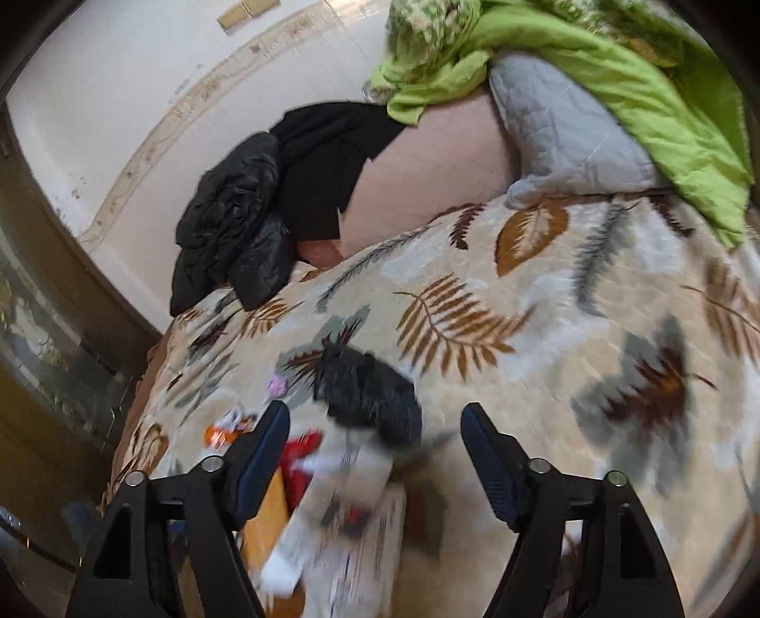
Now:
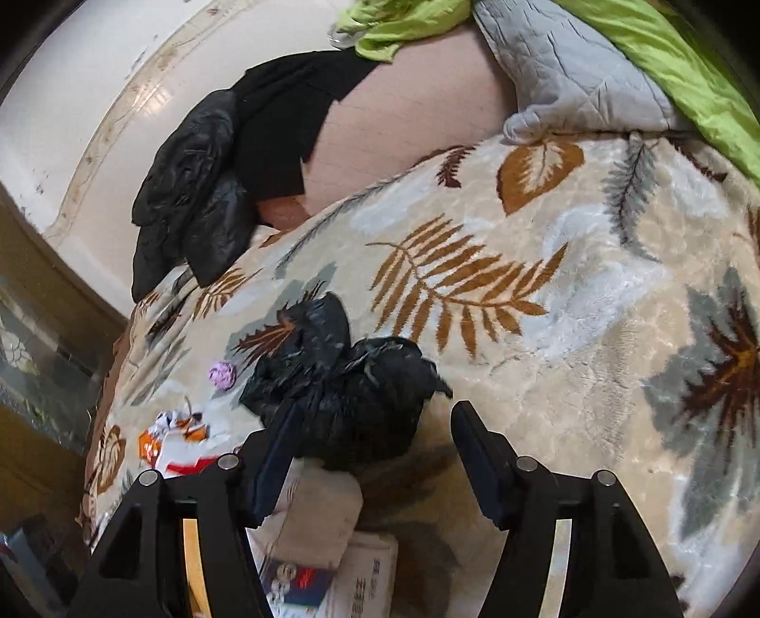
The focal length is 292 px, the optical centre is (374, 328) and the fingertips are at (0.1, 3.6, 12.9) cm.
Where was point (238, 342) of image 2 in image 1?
[287, 361]
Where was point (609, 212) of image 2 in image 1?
[574, 277]
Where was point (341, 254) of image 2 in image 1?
[374, 298]
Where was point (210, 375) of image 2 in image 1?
[268, 385]
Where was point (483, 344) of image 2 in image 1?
[471, 371]
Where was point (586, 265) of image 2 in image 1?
[546, 320]
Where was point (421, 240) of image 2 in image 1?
[435, 294]
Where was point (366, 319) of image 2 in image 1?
[393, 351]
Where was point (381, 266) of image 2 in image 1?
[405, 312]
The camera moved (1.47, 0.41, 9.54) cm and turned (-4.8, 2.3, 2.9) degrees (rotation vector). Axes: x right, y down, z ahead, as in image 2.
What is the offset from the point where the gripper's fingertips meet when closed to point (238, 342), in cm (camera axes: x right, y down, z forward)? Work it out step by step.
In image 1: (287, 361)
Lens distortion: too large to triangulate
Estimated depth ~ 29.8 cm
Right of the camera ~ -15.1 cm
Down from the camera ~ 1.5 cm
Offset = (right, down, depth) - fingertips = (-15.1, 1.5, 29.8) - (0.1, 3.6, 12.9) = (-15.2, -2.1, 16.9) cm
Would the fingertips close on that exact spot? no
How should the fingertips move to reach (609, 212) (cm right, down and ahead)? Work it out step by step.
In image 1: (574, 277)
Lens distortion: too large to triangulate
Estimated depth ~ 15.9 cm
Right of the camera ~ 18.3 cm
Down from the camera ~ -9.0 cm
Offset = (right, down, depth) - fingertips = (18.3, -9.0, 15.9) - (0.1, 3.6, 12.9) = (18.2, -12.6, 3.0) cm
Would the fingertips close on that exact spot? no
